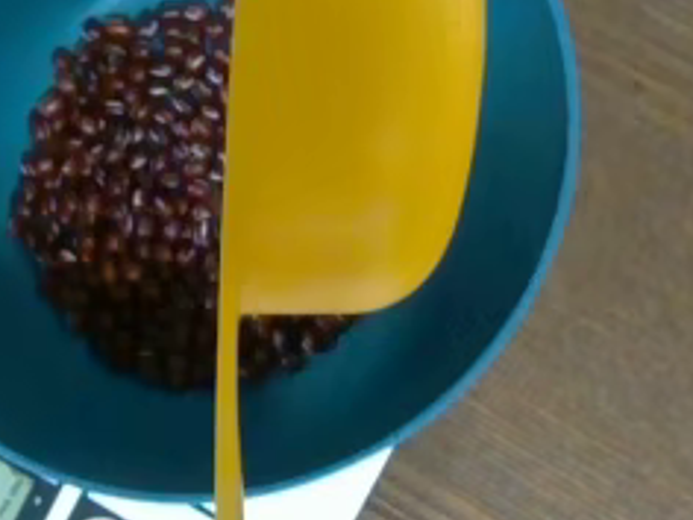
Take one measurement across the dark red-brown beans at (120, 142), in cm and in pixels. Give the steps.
Real size ≈ 10.0 cm
Edge pixels: (108, 364), (128, 17)
Size in the image = sqrt((128 - 108)^2 + (364 - 17)^2) = 348 px
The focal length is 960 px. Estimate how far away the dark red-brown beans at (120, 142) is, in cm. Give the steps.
Depth = focal length * real size / size in the image = 960 * 10.0 / 348 = 27.6 cm
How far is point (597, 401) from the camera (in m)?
0.29
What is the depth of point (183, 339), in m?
0.27
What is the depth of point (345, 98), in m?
0.11
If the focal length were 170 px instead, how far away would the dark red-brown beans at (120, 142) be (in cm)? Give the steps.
Depth = focal length * real size / size in the image = 170 * 10.0 / 348 = 4.9 cm
